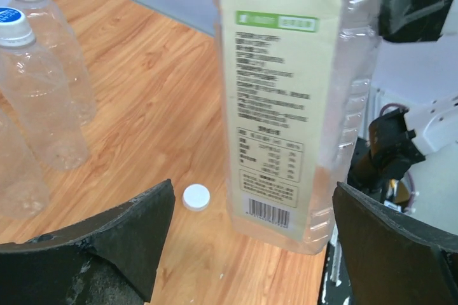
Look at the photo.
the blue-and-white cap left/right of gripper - left
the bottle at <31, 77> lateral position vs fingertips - left by 216 millimetres
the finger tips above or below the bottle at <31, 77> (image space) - below
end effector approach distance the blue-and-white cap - 154 millimetres
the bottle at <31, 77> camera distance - 262 millimetres
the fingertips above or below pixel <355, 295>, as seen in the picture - above
